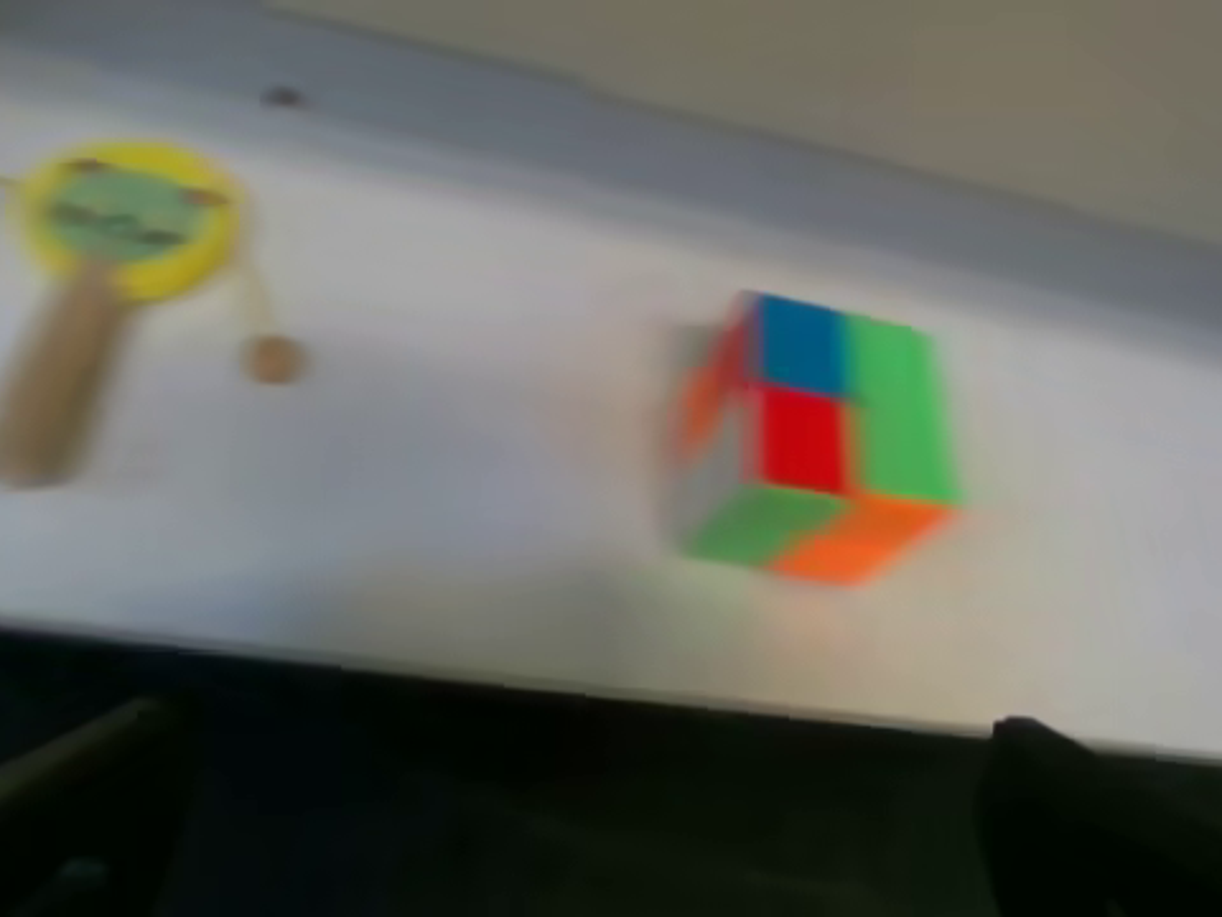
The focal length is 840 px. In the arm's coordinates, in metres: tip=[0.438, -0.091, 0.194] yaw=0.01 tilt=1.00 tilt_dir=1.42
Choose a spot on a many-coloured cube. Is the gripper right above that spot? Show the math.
Many-coloured cube: pixel (815, 439)
Going straight down, the gripper lands at: (472, 804)
Offset right in the picture ≈ 0.063 m
Offset up in the picture ≈ 0.073 m
Picture right, in the arm's axes = (cos(yaw), sin(yaw)) = (cos(0.01), sin(0.01)) = (1.000, 0.010)
Picture up, in the arm's axes = (-sin(yaw), cos(yaw)) = (-0.010, 1.000)
Move = offset right · picture right + offset up · picture up = 0.063 · (1.000, 0.010) + 0.073 · (-0.010, 1.000) = (0.062, 0.074) m
Target = tip + move = (0.438, -0.091) + (0.062, 0.074) = (0.500, -0.017) m
Distance to move = √(0.062² + 0.074²) = 0.097 m
Lined up (within 0.02 m)? 0.097 ≥ 0.02, so no
